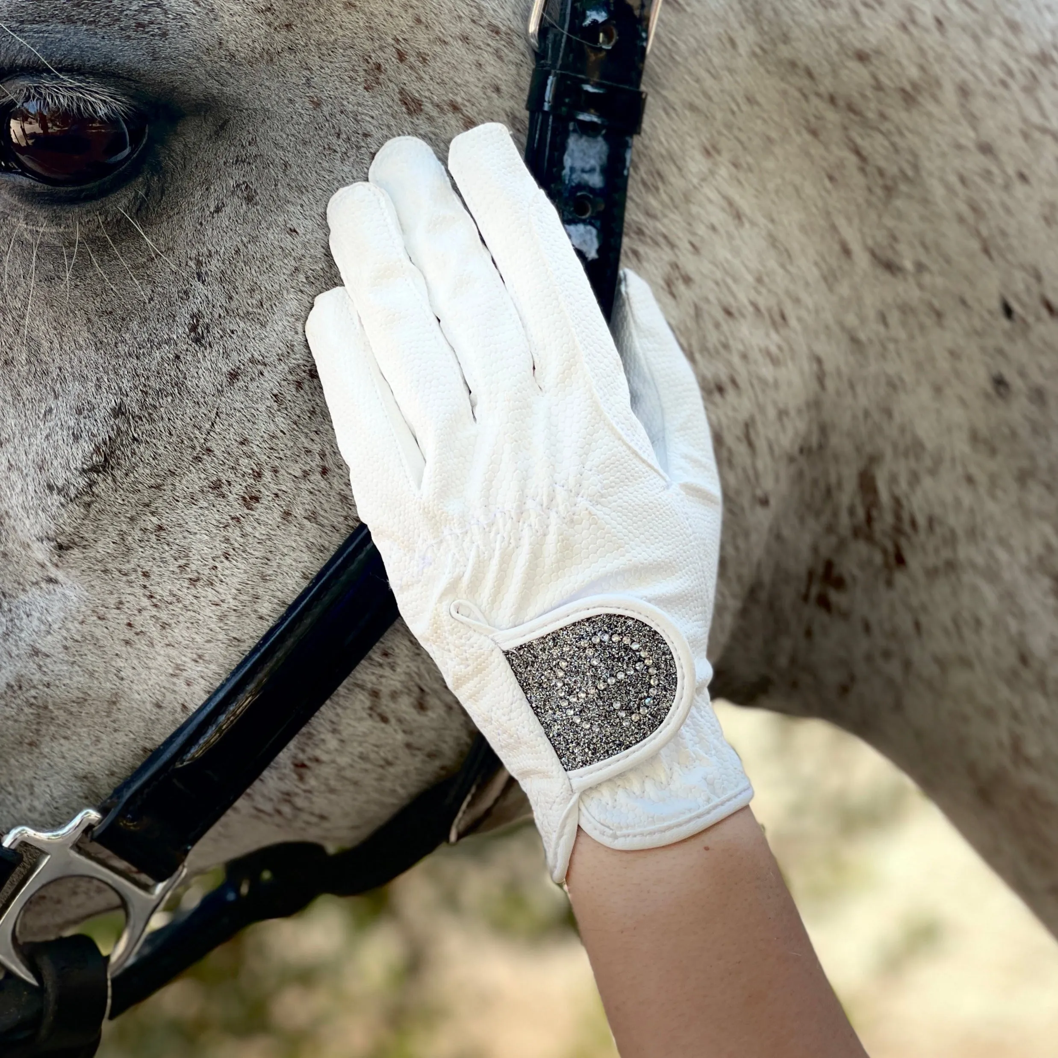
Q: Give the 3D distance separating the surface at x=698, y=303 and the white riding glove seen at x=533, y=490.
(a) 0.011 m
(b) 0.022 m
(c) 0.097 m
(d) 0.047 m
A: (c)
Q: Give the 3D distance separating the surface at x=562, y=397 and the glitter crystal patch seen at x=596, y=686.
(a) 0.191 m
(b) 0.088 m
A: (b)
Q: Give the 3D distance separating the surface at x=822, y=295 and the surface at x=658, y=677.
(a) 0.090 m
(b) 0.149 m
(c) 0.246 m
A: (b)
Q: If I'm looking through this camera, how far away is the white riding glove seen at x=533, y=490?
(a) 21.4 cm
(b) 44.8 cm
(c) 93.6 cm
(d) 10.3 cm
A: (b)
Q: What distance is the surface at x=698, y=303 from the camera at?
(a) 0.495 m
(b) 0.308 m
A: (a)
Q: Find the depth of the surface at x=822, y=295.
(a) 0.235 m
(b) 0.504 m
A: (b)
